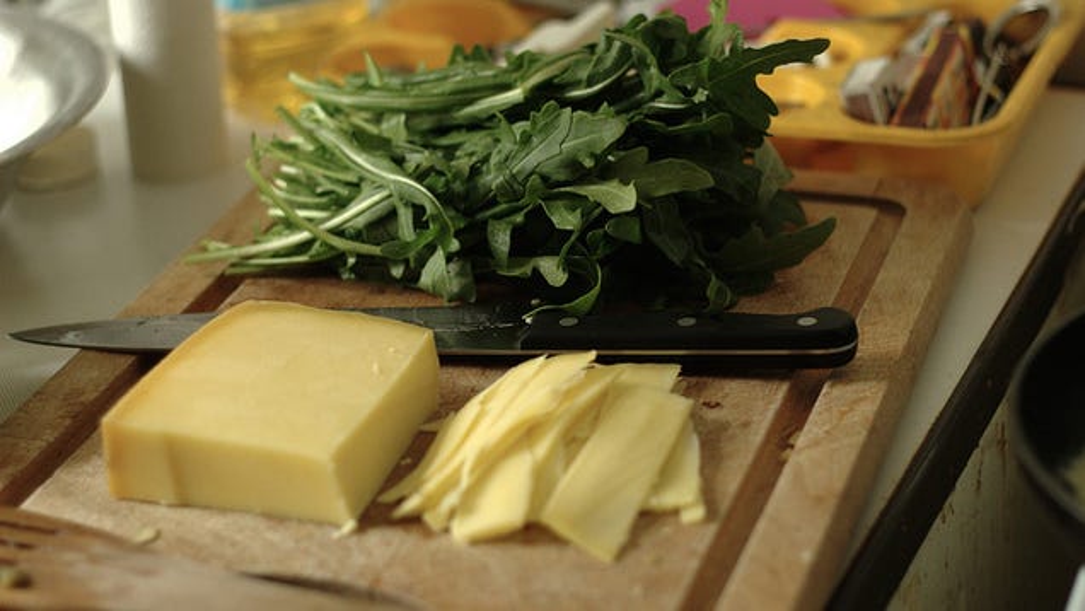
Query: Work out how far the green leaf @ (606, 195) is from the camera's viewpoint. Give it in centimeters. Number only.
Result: 84.6
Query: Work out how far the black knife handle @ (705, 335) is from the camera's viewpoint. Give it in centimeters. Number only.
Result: 83.1
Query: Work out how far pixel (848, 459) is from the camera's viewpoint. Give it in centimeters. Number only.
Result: 78.5
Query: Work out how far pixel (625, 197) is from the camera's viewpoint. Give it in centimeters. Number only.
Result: 83.7
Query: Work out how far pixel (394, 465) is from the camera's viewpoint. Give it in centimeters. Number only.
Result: 79.9
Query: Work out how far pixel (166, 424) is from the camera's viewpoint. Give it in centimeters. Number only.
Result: 77.0
